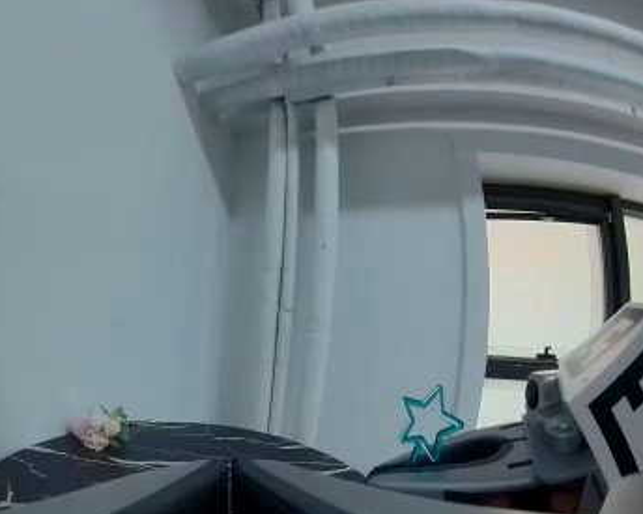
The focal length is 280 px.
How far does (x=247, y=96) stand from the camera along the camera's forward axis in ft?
4.018

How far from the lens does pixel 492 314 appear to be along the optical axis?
4.994 feet

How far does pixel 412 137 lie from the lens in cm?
142.4

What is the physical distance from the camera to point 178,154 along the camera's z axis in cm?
103.0

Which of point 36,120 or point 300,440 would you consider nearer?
point 36,120

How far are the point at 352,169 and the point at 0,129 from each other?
1.336 metres

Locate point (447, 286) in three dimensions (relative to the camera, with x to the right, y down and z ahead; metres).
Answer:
(0.541, 0.111, 1.237)

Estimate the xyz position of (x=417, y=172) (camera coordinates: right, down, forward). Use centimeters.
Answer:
(45.0, -39.2, 137.7)

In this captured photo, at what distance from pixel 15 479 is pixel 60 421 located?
222 millimetres

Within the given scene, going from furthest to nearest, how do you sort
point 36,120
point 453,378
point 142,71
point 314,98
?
1. point 314,98
2. point 453,378
3. point 142,71
4. point 36,120

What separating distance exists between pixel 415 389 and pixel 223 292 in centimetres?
99.8

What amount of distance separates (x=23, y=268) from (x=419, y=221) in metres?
1.417

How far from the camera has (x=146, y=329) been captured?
2.581 feet

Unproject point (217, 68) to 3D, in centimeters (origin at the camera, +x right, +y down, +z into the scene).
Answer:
(-36.8, -80.1, 106.1)

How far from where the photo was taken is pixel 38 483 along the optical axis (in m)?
0.234

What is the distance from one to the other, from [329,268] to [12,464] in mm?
1128

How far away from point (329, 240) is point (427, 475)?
993 millimetres

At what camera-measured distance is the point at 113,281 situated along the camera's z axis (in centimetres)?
66.5

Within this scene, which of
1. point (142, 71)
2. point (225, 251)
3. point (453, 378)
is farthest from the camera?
point (225, 251)

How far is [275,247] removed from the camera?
1.130 metres

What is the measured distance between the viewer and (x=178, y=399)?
3.000 ft

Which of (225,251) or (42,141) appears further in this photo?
(225,251)

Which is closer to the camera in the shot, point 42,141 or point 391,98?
point 42,141
